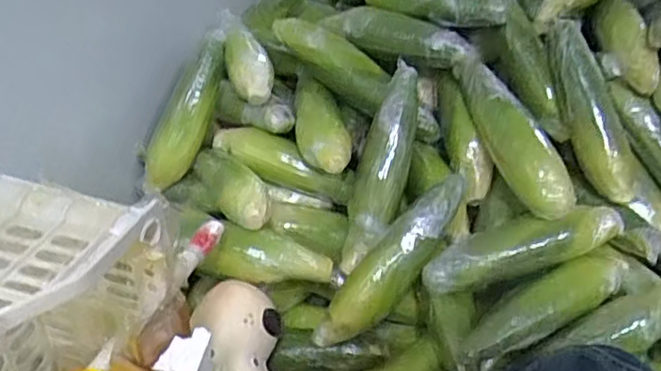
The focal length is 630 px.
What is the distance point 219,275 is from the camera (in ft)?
2.436

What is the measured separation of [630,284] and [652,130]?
0.688 ft

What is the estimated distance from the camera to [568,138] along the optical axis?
864mm

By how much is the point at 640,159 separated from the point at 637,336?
9.68 inches

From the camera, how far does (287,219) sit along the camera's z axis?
856mm

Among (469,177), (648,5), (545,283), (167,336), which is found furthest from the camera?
(648,5)

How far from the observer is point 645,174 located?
0.820 metres

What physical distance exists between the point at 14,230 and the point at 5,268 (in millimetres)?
37

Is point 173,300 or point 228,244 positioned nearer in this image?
point 173,300

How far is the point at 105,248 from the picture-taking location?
0.414 m

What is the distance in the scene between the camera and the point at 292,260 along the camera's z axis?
0.743 metres

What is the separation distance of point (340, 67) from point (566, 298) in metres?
0.433

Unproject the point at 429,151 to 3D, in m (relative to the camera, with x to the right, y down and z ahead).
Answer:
(0.137, -0.047, 0.879)

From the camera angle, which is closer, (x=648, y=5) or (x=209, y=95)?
(x=209, y=95)

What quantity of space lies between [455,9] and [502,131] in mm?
218

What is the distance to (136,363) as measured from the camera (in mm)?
483

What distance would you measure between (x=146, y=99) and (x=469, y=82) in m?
0.478

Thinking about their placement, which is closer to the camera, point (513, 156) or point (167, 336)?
point (167, 336)

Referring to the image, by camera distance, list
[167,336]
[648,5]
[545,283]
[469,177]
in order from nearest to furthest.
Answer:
[167,336] < [545,283] < [469,177] < [648,5]

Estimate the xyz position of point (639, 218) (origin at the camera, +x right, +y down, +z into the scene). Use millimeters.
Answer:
(391, 42, 803)

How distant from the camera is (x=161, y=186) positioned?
3.089ft

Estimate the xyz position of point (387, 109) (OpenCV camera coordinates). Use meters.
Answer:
(0.075, -0.099, 0.827)

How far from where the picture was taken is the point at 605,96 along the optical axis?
2.703 feet
